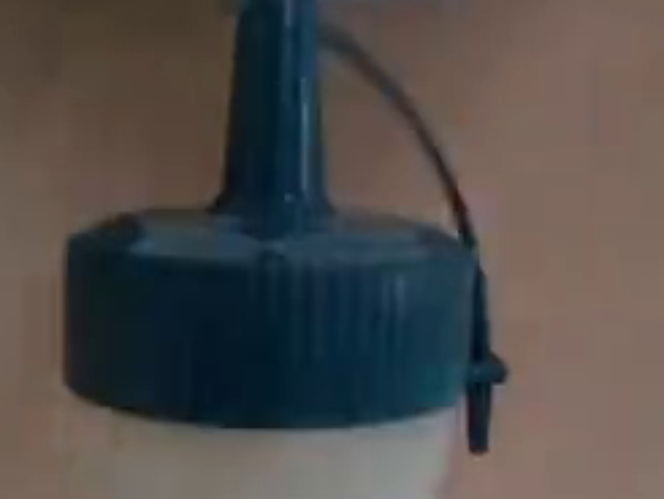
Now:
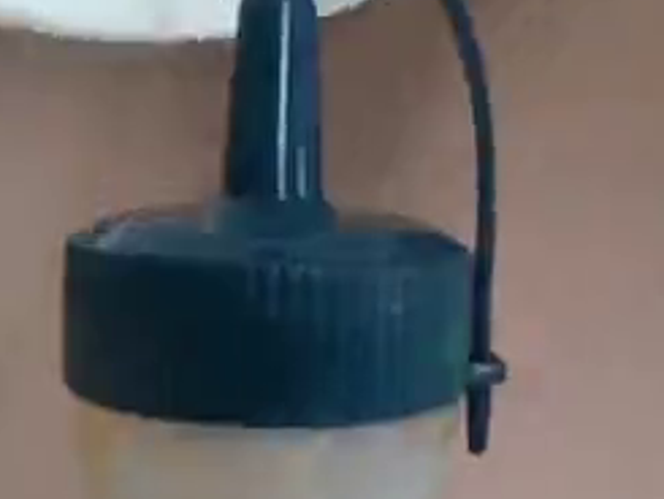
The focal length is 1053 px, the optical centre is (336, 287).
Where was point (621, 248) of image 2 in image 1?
[618, 274]
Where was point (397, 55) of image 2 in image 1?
[450, 56]
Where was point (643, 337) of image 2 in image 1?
[629, 374]
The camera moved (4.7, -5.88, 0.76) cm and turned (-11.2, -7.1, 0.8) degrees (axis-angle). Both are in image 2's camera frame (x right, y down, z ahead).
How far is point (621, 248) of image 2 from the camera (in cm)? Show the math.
In image 1: (618, 274)
Lens distortion: small
With the camera's turn undone = (618, 274) rotated by (11.2, 7.1, -0.8) degrees = (770, 54)
Disparity in y = 54 − 248 = -194 px
Pixels from centre = 54 − 287 = -233 px
Depth = (focal length × move down − pixels from centre × move ahead) / disparity = (1053 × (-5.88) − (-233) × 0.76) / (-194) = (-6191.64 − (-177.08)) / (-194) = -6014.56 / (-194) = 31.0 cm
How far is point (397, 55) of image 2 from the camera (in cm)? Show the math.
In image 1: (450, 56)
Lens distortion: small
With the camera's turn undone = (450, 56) rotated by (11.2, 7.1, -0.8) degrees = (592, -183)
Disparity in y = -183 − 55 = -238 px
Pixels from centre = -183 − 287 = -470 px
Depth = (focal length × move down − pixels from centre × move ahead) / disparity = (1053 × (-5.88) − (-470) × 0.76) / (-238) = (-6191.64 − (-357.2)) / (-238) = -5834.44 / (-238) = 24.5 cm
